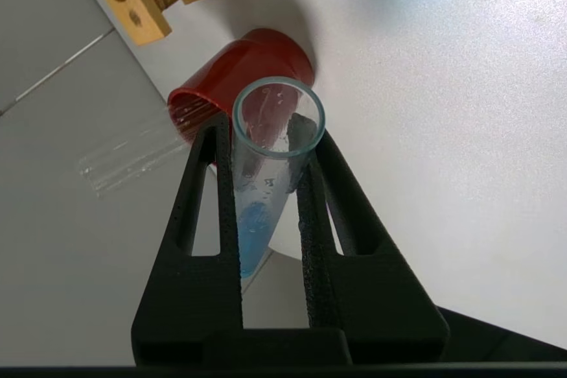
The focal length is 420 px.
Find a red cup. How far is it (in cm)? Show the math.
Position in the image: (264, 54)
Opposite edges: (168, 110), (301, 48)
Span in the image = sqrt((301 - 168)^2 + (110 - 48)^2) = 147 px
Actual span ≈ 11.0 cm
Distance = focal length * actual span / span in the image = 420 * 11.0 / 147 = 31.4 cm
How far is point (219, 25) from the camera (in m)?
0.359
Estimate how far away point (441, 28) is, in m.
0.239
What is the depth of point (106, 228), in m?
0.486
